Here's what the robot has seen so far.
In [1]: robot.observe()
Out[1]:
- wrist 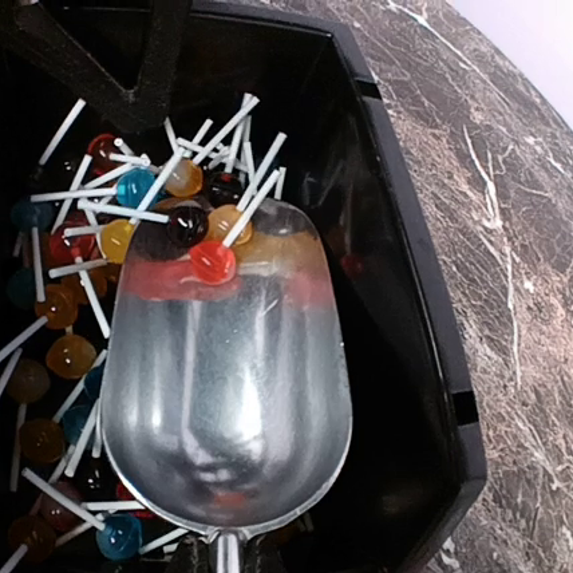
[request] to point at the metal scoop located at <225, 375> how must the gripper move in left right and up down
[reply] Move the gripper 0.0 centimetres to the right and 2.8 centimetres up.
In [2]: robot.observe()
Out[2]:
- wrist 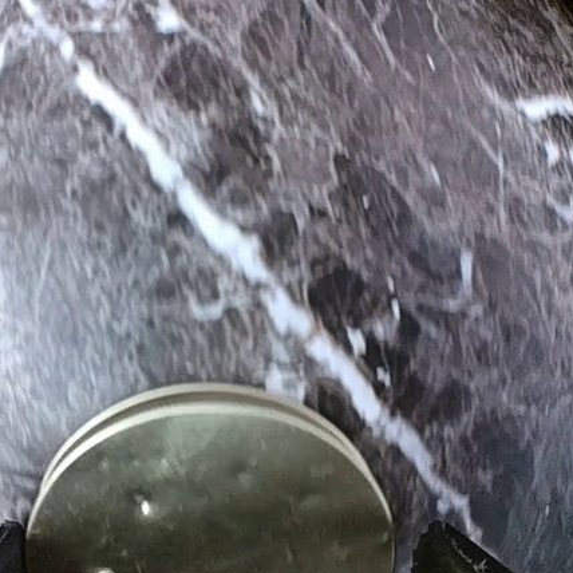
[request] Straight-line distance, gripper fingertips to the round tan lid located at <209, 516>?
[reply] Roughly 1.6 centimetres.
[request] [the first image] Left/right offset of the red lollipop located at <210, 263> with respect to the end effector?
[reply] 0.4 centimetres to the left to line up with the red lollipop located at <210, 263>.
